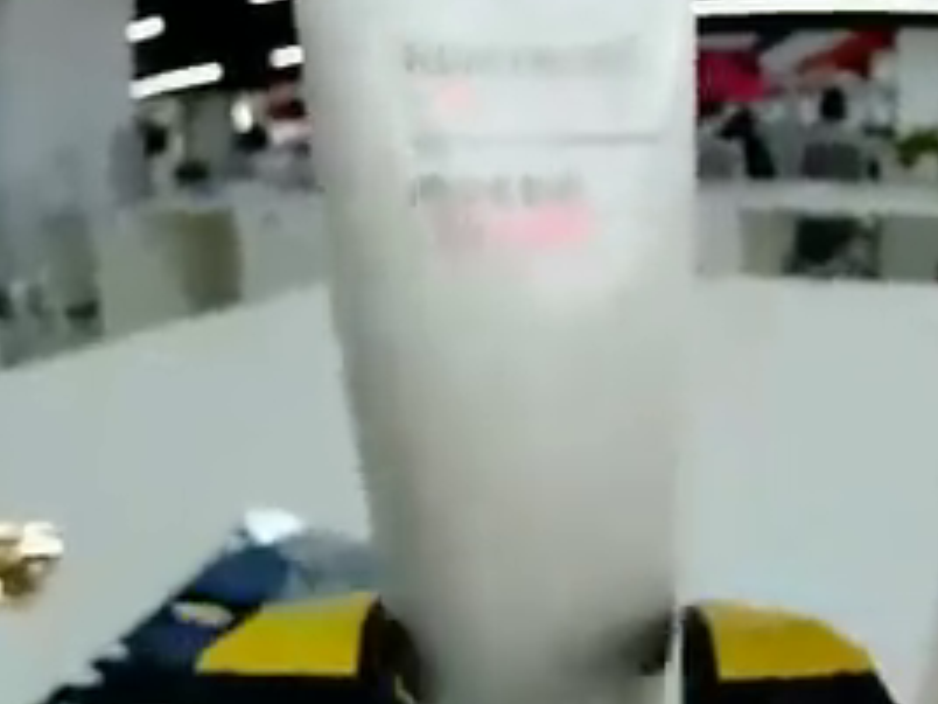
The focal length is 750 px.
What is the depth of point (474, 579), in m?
0.10
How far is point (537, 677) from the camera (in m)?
0.10
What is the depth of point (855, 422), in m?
0.40
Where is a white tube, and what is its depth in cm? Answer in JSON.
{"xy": [495, 22], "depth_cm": 8.0}
